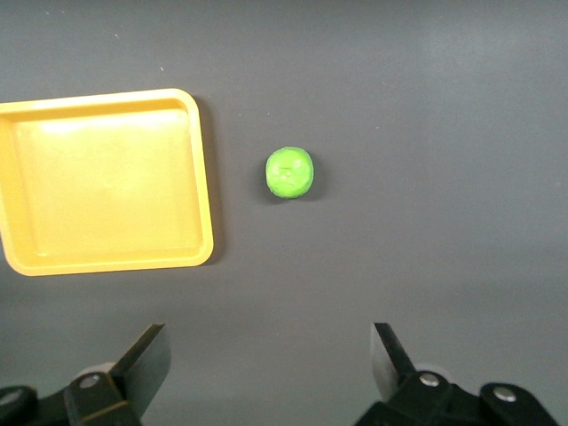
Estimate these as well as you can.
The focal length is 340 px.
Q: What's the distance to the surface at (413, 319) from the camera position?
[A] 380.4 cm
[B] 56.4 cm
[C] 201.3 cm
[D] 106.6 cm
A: B
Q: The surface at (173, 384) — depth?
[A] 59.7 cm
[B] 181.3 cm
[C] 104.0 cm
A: A
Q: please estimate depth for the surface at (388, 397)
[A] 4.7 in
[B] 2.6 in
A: A
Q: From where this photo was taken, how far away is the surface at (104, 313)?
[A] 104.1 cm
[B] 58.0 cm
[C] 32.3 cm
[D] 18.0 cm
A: B
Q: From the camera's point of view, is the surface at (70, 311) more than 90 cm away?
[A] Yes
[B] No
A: B
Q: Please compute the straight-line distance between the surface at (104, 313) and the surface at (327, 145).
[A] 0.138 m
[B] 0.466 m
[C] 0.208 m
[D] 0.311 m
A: B
